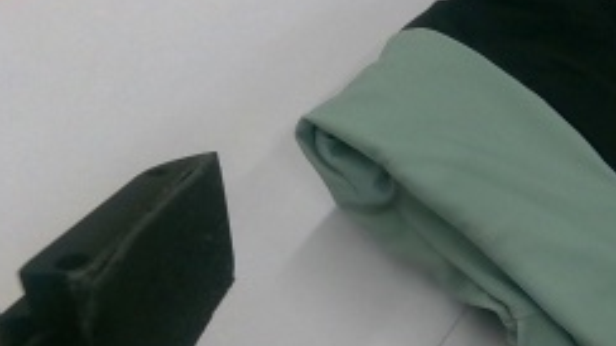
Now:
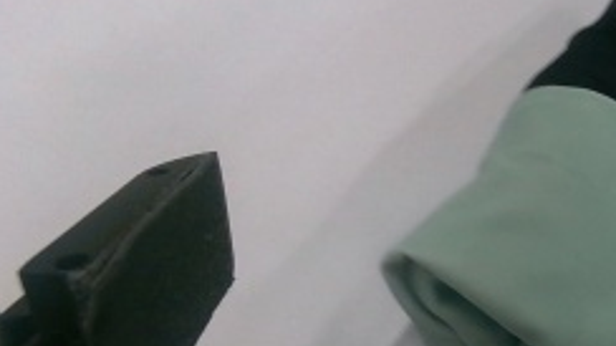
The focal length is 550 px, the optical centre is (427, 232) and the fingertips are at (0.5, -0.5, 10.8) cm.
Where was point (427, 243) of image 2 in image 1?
[328, 113]
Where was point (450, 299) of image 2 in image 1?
[341, 151]
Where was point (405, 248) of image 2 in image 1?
[310, 118]
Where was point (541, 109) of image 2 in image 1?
[407, 41]
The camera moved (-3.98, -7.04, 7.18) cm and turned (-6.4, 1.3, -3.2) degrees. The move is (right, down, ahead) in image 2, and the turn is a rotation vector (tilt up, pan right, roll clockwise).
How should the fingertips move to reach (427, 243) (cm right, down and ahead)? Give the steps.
Match in image 1: (328, 113)
Lens distortion: small
Corrected for the turn = (328, 113) rotated by (6.4, -1.3, 3.2) degrees = (320, 40)
Shift in y = 40 − 243 = -203 px
Pixels from centre = 40 − 232 = -192 px
Depth = (focal length × move down − pixels from centre × move ahead) ÷ shift = (550 × (-7.04) − (-192) × 7.18) ÷ (-203) = (-3872 − (-1378.56)) ÷ (-203) = -2493.44 ÷ (-203) = 12.3 cm
Right of the camera = (x − centre x) × depth ÷ focal length = (427 − 427) × 12.3 ÷ 550 = 0.0 cm
Down from the camera = (y − centre y) × depth ÷ focal length = (243 − 232) × 12.3 ÷ 550 = 0.2 cm
From the fingertips = (right, down, depth) − fingertips = (0.0, 0.2, 12.3) − (0.5, -0.5, 10.8) = (-0.5, 0.7, 1.5) cm
Between the fingers? maybe
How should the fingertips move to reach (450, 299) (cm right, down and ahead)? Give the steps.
Match in image 1: (341, 151)
Lens distortion: small
Corrected for the turn = (341, 151) rotated by (6.4, -1.3, 3.2) degrees = (333, 81)
Shift in y = 81 − 299 = -218 px
Pixels from centre = 81 − 232 = -151 px
Depth = (focal length × move down − pixels from centre × move ahead) ÷ shift = (550 × (-7.04) − (-151) × 7.18) ÷ (-218) = (-3872 − (-1084.18)) ÷ (-218) = -2787.82 ÷ (-218) = 12.8 cm
Right of the camera = (x − centre x) × depth ÷ focal length = (450 − 427) × 12.8 ÷ 550 = 0.5 cm
Down from the camera = (y − centre y) × depth ÷ focal length = (299 − 232) × 12.8 ÷ 550 = 1.6 cm
From the fingertips = (right, down, depth) − fingertips = (0.5, 1.6, 12.8) − (0.5, -0.5, 10.8) = (0.0, 2.1, 2.0) cm
Between the fingers? no
